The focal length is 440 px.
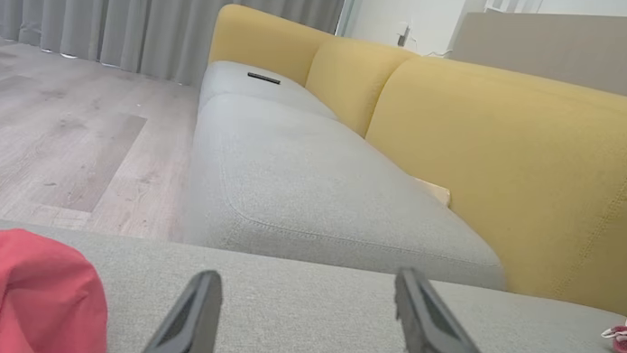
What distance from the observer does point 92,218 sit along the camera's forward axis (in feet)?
3.843

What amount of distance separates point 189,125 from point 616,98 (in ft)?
6.591

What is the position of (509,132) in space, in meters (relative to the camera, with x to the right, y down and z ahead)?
(0.426, -0.094, 0.989)

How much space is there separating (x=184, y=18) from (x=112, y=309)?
3561 mm

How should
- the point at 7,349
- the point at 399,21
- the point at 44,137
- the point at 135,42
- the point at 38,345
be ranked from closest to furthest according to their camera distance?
the point at 7,349 → the point at 38,345 → the point at 44,137 → the point at 399,21 → the point at 135,42

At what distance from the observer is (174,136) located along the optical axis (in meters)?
2.149

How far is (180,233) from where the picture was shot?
4.037ft

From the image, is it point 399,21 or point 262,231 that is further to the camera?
point 399,21

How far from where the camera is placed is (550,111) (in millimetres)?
920

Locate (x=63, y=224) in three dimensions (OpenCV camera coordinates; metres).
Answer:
(-0.636, 0.120, 1.100)

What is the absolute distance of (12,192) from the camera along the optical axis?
1.180 metres

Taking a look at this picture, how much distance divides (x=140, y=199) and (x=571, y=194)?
3.796ft

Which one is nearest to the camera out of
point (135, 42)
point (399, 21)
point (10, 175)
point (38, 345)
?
point (38, 345)

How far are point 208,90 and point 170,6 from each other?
76.27 inches

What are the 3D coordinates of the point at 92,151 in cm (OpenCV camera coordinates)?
(-82.2, -9.3, 165.3)

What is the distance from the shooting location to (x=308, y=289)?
1.372 feet

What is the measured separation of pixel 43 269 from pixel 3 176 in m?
1.287

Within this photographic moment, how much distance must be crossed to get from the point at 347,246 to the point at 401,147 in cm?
83.3

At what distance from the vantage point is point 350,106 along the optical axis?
6.391 feet

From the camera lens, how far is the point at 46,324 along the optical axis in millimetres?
215

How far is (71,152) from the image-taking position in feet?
5.223

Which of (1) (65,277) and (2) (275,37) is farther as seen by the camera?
(2) (275,37)

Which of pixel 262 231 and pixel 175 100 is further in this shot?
pixel 175 100
